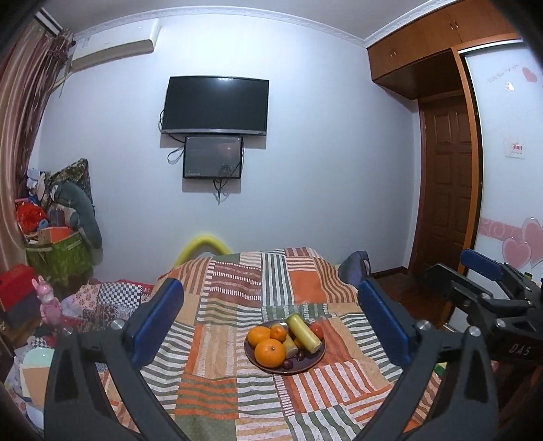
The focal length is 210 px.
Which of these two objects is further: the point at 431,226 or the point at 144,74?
the point at 431,226

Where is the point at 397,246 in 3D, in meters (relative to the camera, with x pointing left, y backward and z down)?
(-1.362, -1.975, 0.281)

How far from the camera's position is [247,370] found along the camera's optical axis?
35.4 cm

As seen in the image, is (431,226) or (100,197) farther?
(431,226)

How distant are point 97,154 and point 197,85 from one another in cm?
88.8

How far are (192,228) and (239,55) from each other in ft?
4.463

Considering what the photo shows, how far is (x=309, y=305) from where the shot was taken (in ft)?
2.077

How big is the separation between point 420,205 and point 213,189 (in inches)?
79.17

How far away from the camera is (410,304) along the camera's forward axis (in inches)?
55.95

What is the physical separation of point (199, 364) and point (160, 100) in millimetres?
1538

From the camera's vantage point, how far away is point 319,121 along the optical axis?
148.6cm

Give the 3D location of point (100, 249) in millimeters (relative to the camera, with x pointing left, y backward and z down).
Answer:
(1318, -1221, 223)

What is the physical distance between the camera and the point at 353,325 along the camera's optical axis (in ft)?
1.616

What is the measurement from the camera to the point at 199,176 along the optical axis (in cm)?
128.1

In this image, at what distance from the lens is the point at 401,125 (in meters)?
1.706

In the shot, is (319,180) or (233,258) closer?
(233,258)

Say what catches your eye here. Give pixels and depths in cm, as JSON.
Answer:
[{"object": "plate", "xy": [307, 364], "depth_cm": 36.7}]

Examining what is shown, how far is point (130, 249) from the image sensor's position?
4.252ft
